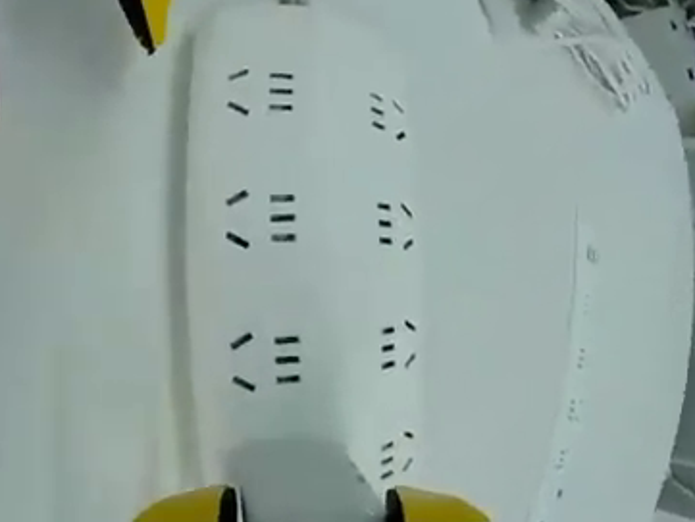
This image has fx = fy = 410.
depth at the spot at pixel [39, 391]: 11 cm.
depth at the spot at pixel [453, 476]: 20 cm.
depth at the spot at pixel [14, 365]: 10 cm.
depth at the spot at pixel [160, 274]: 13 cm.
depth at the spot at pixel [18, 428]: 10 cm.
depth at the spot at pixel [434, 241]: 20 cm.
